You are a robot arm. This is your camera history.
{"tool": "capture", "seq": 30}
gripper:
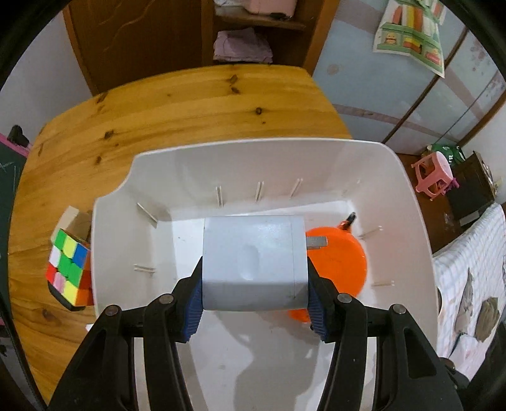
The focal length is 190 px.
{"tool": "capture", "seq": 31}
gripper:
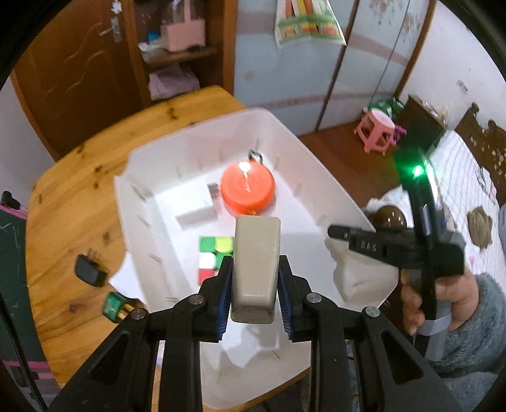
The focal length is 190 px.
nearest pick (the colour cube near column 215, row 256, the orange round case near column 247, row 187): The colour cube
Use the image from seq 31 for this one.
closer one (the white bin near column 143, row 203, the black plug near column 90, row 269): The black plug
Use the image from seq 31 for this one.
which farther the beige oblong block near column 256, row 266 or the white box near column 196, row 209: The white box
